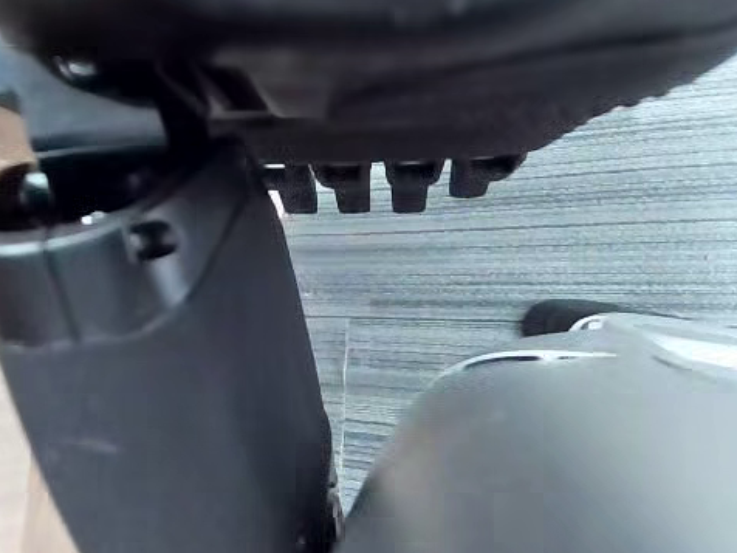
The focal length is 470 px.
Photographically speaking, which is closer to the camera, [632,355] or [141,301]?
[141,301]

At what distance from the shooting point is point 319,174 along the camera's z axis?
0.096 metres

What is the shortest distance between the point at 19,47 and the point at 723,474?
0.115m

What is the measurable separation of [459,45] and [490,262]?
560mm

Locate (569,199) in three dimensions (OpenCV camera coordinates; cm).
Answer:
(24.3, -9.4, 57.2)

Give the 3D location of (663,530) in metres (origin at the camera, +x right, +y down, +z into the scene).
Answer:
(0.044, 0.038, 0.070)

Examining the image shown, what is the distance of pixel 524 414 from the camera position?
0.308ft

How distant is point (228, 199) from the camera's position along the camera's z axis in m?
0.058

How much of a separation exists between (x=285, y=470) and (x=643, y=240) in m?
0.579

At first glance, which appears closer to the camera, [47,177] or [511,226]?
[47,177]

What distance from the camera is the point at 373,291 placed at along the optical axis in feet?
2.053

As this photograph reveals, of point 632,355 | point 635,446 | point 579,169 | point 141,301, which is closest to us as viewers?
point 141,301

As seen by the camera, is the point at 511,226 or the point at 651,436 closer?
the point at 651,436

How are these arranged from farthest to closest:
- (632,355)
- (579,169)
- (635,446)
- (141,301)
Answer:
(579,169)
(632,355)
(635,446)
(141,301)

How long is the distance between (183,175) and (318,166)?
1.43 inches

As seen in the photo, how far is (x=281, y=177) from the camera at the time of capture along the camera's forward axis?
0.312 ft

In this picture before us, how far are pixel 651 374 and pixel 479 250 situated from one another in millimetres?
497

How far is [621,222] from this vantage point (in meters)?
0.551

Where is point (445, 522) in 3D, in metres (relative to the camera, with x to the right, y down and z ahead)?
(0.012, 0.040, 0.076)

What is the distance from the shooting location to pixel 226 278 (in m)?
0.057

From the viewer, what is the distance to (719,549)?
2.67 inches

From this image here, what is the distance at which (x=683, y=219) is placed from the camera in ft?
1.747

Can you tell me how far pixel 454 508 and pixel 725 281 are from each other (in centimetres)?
57.2
